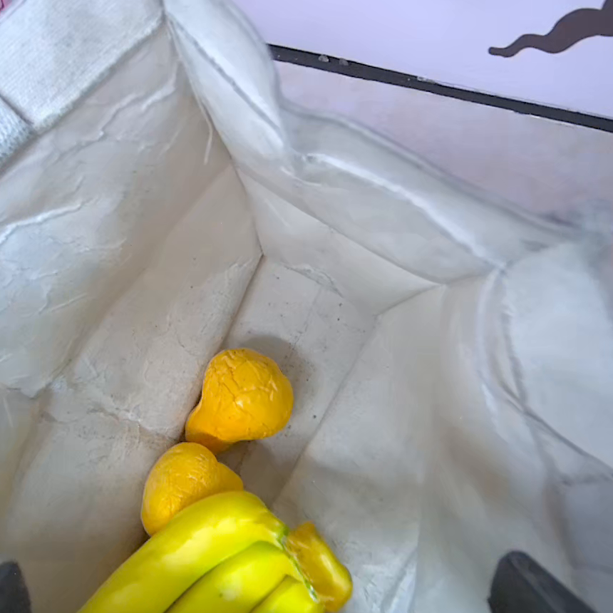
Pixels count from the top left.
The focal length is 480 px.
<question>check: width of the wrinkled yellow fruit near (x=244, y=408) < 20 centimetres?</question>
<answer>yes</answer>
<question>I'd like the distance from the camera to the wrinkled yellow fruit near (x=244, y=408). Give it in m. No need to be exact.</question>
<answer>0.33 metres</answer>
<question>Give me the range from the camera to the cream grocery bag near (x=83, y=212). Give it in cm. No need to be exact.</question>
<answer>20 centimetres</answer>
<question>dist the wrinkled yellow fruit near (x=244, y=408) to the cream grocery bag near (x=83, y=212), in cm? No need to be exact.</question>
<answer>18 centimetres</answer>
